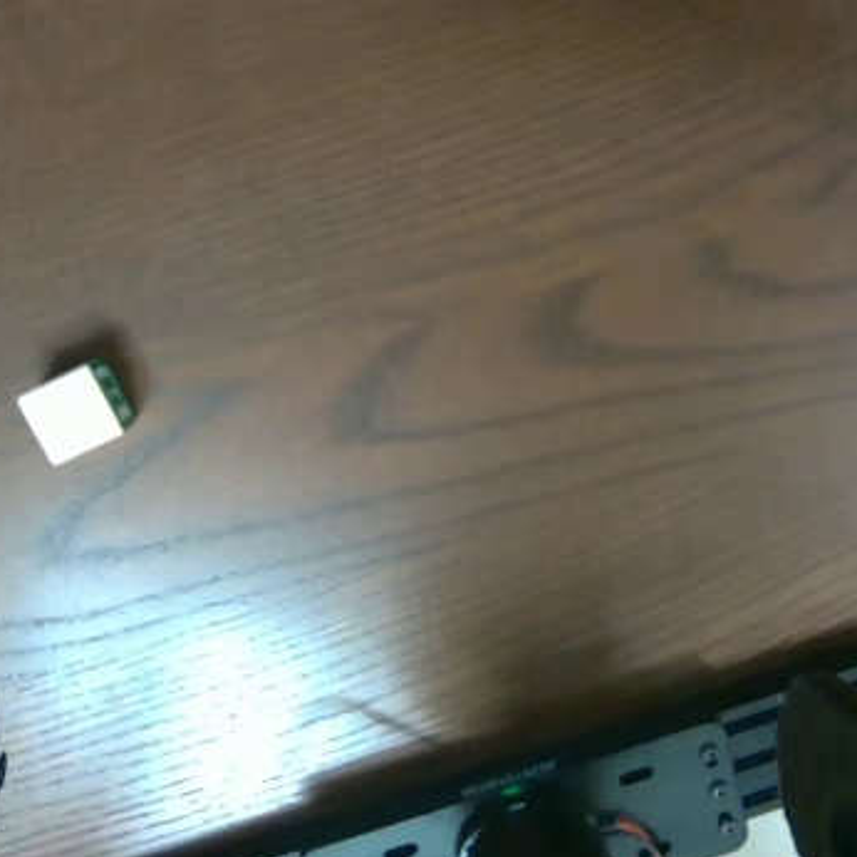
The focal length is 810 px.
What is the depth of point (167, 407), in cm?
33.9
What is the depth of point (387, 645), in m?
0.37
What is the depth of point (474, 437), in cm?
35.3
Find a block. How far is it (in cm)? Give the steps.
Position in the image: (75, 409)
Opposite edges: (35, 433), (122, 390)
Size in the image = sqrt((122 - 35)^2 + (433 - 390)^2) = 97 px
Physical size: about 3.6 cm
Distance from the camera = focal length * physical size / size in the image = 810 * 3.6 / 97 = 30.1 cm
